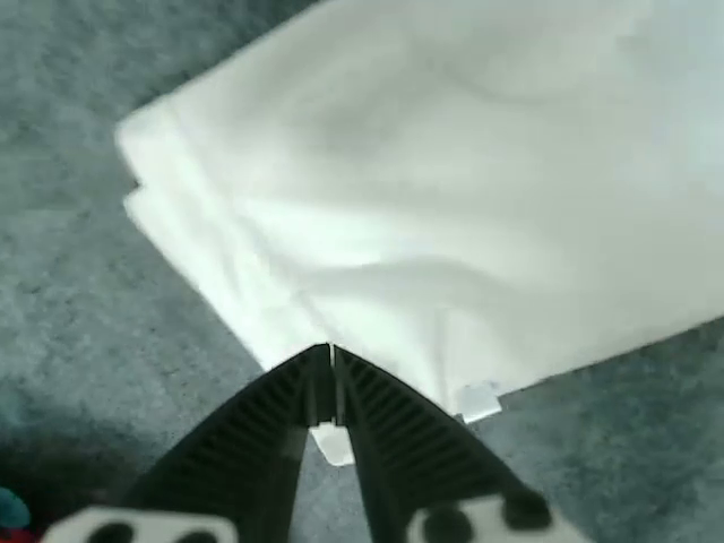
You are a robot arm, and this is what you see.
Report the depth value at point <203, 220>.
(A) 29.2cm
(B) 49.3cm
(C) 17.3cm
(C)
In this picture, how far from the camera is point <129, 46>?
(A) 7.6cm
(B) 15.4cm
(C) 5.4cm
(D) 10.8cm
(B)
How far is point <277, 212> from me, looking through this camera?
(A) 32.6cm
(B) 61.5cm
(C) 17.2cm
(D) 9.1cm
(C)
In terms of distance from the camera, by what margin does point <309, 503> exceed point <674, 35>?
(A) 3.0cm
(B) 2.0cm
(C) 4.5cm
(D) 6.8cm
(D)
